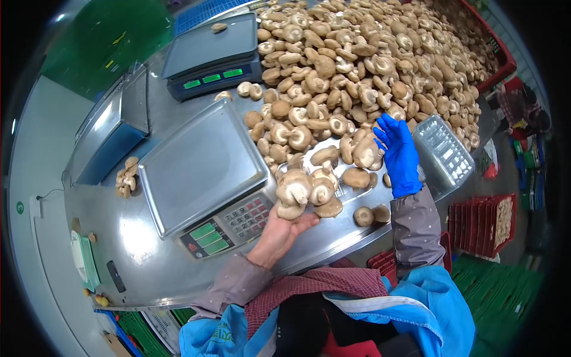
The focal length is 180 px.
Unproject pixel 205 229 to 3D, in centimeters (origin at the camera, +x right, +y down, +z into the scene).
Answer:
(-19.1, 12.0, 43.2)

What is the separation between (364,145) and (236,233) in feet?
1.17

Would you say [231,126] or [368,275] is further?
[231,126]

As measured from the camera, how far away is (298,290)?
245 mm

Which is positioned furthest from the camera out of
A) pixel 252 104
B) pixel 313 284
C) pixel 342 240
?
pixel 252 104

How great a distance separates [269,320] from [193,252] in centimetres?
34.5

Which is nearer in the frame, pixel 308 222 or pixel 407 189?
pixel 407 189

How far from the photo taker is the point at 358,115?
432mm

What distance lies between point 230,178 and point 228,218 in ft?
0.33

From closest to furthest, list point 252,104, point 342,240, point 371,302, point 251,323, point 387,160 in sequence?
point 371,302, point 251,323, point 387,160, point 342,240, point 252,104

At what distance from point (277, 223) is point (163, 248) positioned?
485 mm

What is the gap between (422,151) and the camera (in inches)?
13.19

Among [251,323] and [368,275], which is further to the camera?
[368,275]

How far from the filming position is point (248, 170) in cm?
39.0

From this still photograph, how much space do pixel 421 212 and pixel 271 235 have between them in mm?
266

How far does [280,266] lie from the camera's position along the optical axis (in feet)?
1.51

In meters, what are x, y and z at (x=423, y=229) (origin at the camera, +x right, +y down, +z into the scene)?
(0.252, 0.082, 0.240)

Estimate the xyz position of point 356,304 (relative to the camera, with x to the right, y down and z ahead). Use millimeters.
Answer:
(83, 133, 154)

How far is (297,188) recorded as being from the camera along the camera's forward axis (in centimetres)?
27.7

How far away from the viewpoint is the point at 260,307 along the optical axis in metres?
0.24

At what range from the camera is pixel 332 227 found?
0.47 meters

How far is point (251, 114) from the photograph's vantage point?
0.48 m

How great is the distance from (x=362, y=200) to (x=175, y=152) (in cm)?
52.9
